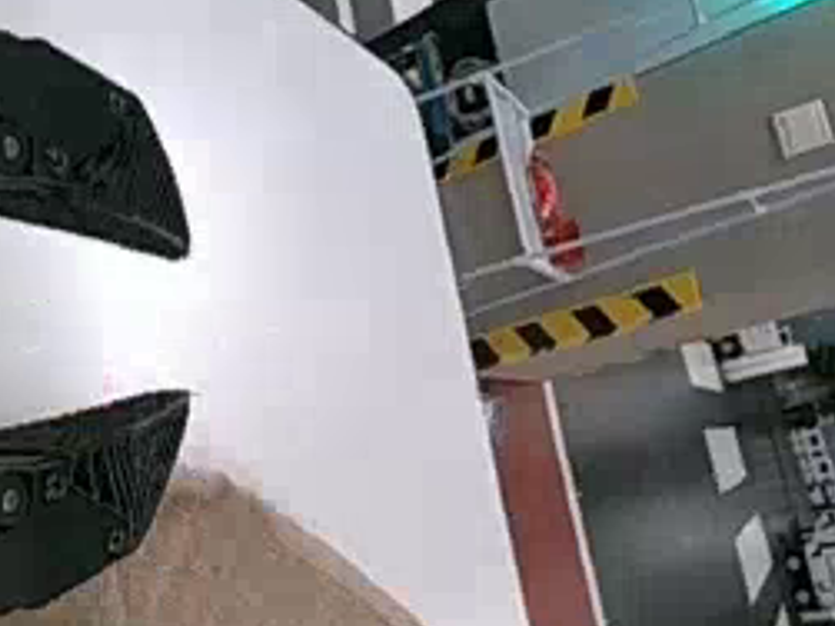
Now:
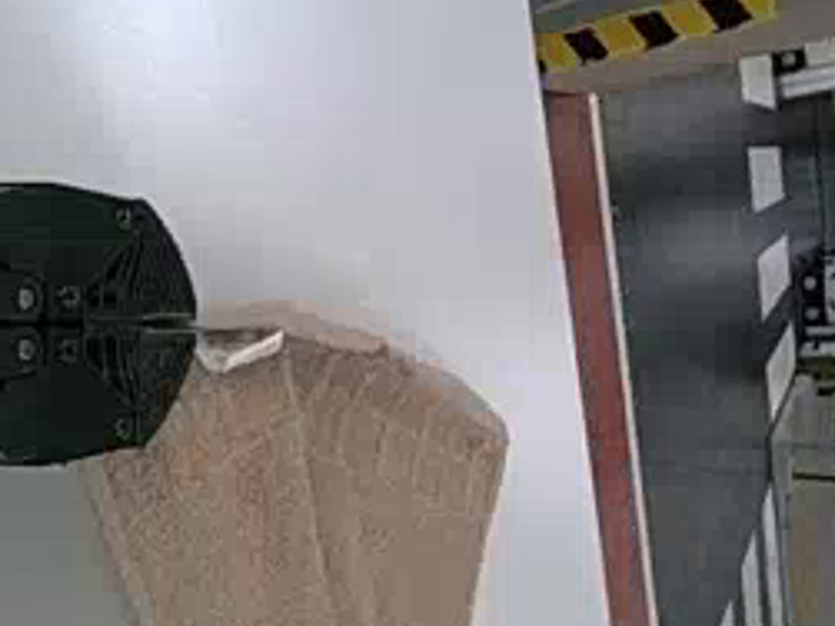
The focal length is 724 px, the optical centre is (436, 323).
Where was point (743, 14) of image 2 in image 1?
[673, 305]
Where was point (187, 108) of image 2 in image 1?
[74, 360]
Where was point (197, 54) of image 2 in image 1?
[94, 309]
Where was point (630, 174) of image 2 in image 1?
[591, 458]
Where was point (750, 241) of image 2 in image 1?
[723, 522]
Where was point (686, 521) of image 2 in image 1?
out of view
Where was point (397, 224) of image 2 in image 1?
[314, 490]
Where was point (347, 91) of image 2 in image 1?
[261, 352]
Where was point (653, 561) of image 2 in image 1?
out of view
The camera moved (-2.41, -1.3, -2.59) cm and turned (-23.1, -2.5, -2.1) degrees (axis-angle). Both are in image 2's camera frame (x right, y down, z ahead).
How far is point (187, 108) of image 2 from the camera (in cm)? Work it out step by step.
Same point in image 1: (74, 360)
Lens distortion: small
Without the rotation = (74, 360) rotated by (23.1, 2.5, 2.1) degrees = (95, 46)
Shift in x = 95 - 187 = -92 px
Pixels from centre = 95 - 436 = -341 px
Depth = (focal length * move right - pixels from centre * move ahead) / shift = (724 * (-2.41) - (-341) * (-2.59)) / (-92) = (-1744.84 - 883.19) / (-92) = -2628.03 / (-92) = 28.6 cm
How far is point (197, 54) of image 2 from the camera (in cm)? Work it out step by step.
Same point in image 1: (94, 309)
Lens distortion: small
Without the rotation = (94, 309) rotated by (23.1, 2.5, 2.1) degrees = (107, -13)
Shift in x = 107 - 197 = -90 px
Pixels from centre = 107 - 436 = -329 px
Depth = (focal length * move right - pixels from centre * move ahead) / shift = (724 * (-2.41) - (-329) * (-2.59)) / (-90) = (-1744.84 - 852.11) / (-90) = -2596.95 / (-90) = 28.9 cm
